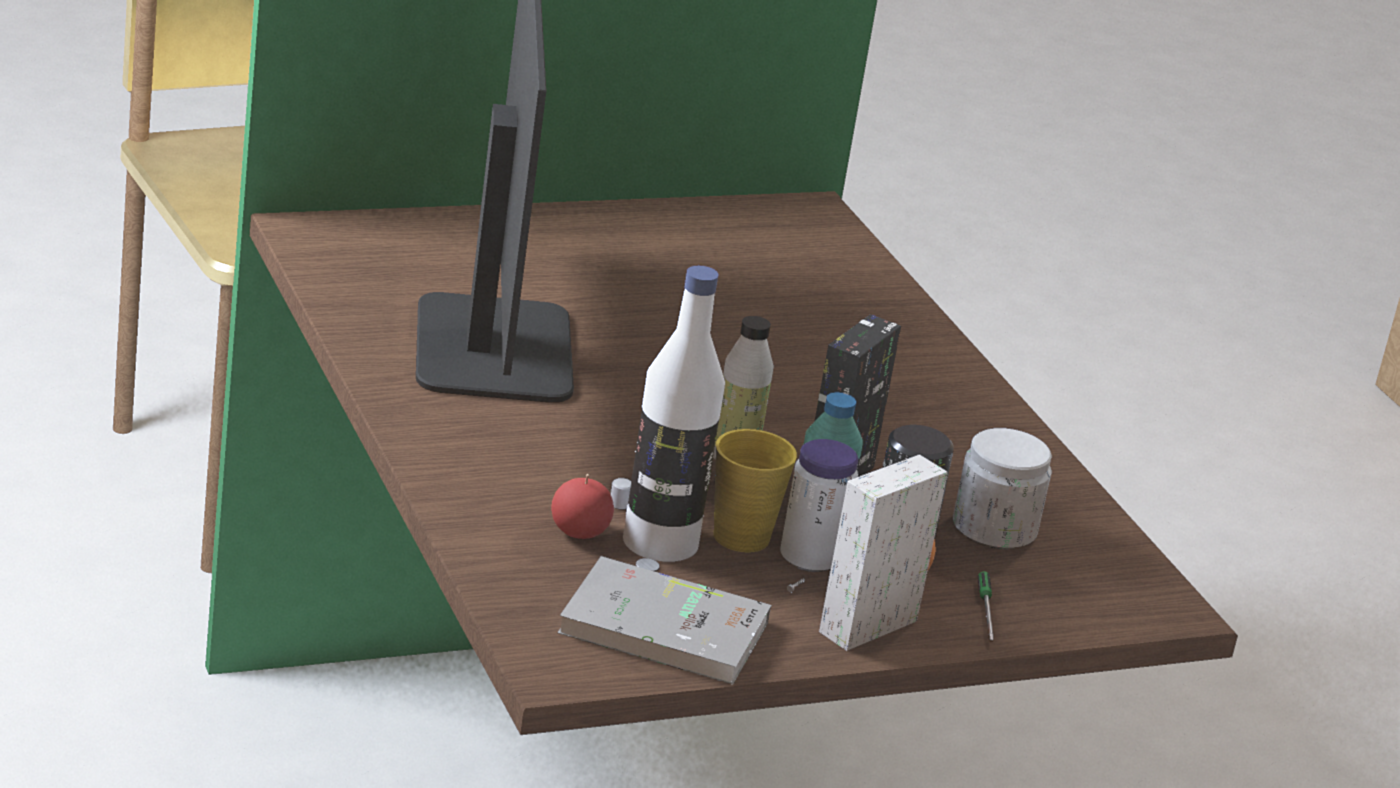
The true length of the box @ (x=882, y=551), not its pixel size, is 0.18 meters.
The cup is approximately 0.07 meters in width.
